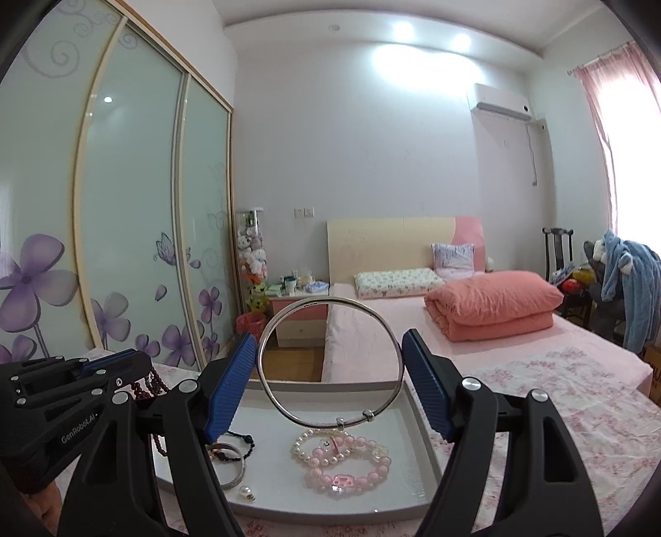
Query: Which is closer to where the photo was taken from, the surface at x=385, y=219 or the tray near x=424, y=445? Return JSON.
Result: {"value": "tray near x=424, y=445"}
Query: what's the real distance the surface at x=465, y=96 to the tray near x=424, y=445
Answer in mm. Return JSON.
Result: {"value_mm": 2960}
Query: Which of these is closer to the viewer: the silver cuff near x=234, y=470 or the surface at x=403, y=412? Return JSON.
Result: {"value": "silver cuff near x=234, y=470"}
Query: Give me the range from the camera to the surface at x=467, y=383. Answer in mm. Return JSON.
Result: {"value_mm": 68}
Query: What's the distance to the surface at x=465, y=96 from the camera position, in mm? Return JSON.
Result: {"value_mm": 1948}
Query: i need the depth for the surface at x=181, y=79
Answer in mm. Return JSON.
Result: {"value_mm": 1184}
